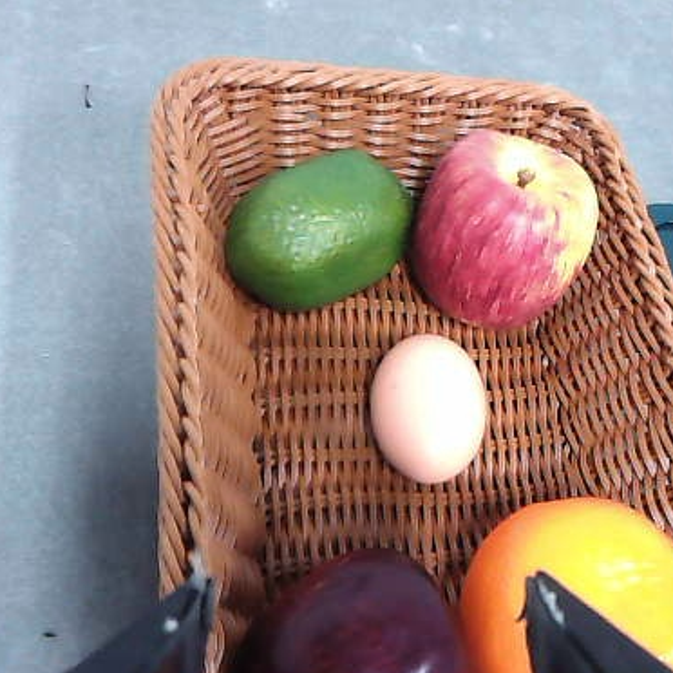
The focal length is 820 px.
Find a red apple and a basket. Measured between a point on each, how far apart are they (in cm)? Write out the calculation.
Red apple: pixel (507, 214), depth ≈ 30.3 cm
Basket: pixel (277, 483), depth ≈ 30.7 cm
Difference in the image plane ≈ 13.1 cm
Depth difference = 30.7 - 30.3 = 0.4 cm
Straight-line distance = √(difference in the image plane² + depth difference²) = √(13.1² + 0.4²) = 13.1 cm
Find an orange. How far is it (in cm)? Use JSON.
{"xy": [599, 547], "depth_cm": 25.5}
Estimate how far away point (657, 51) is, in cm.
50.7
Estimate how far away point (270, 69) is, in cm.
33.6
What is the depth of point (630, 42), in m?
0.505
